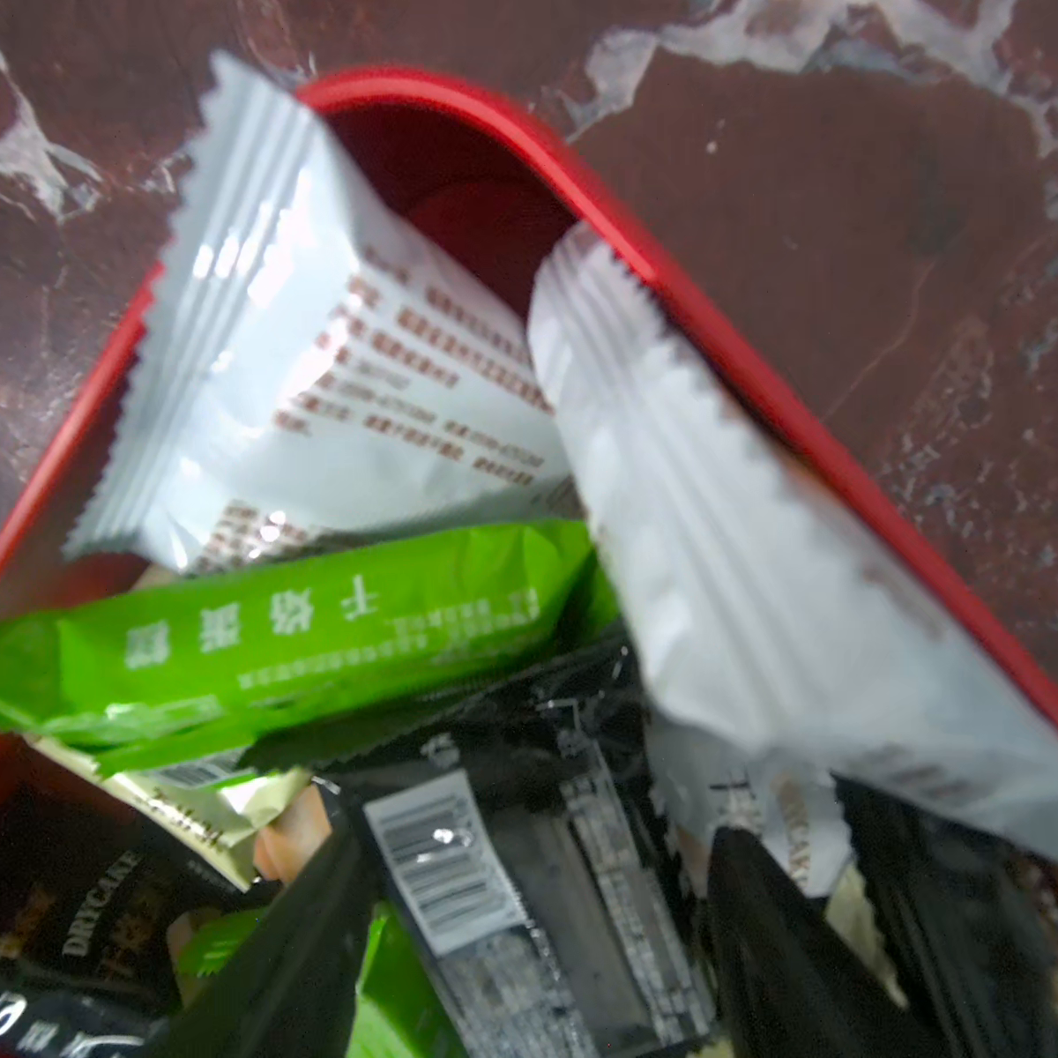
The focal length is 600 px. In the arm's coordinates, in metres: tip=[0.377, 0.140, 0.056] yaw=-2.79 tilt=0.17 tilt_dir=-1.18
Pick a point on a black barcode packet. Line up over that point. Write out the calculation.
Black barcode packet: at (465, 870)
Spot straight below the gripper: (539, 859)
Gap right in the picture ≈ -0.011 m
Gap up in the picture ≈ 0.011 m
Picture right, in the arm's axes = (cos(yaw), sin(yaw)) = (cos(-2.79), sin(-2.79)) = (-0.939, -0.344)
Picture up, in the arm's axes = (-sin(yaw), cos(yaw)) = (0.344, -0.939)
Move = gap right × picture right + gap up × picture up = -0.011 × (-0.939, -0.344) + 0.011 × (0.344, -0.939) = (0.014, -0.007) m
New position = tip + move = (0.377, 0.140) + (0.014, -0.007) = (0.391, 0.133) m
Length of the move = √(0.014² + (-0.007)²) = 0.016 m
Lined up before the move (within 0.02 m)? 0.016 < 0.02, so yes
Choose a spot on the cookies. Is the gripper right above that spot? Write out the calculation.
Cookies: at (337, 632)
Spot straight below the gripper: (539, 859)
Gap right in the picture ≈ -0.025 m
Gap up in the picture ≈ 0.043 m
Picture right, in the arm's axes = (cos(yaw), sin(yaw)) = (cos(-2.79), sin(-2.79)) = (-0.939, -0.344)
Picture up, in the arm's axes = (-sin(yaw), cos(yaw)) = (0.344, -0.939)
Move = gap right × picture right + gap up × picture up = -0.025 × (-0.939, -0.344) + 0.043 × (0.344, -0.939) = (0.038, -0.032) m
New position = tip + move = (0.377, 0.140) + (0.038, -0.032) = (0.415, 0.108) m
Length of the move = √(0.038² + (-0.032)²) = 0.050 m
Lined up (within 0.02 m)? 0.050 ≥ 0.02, so no
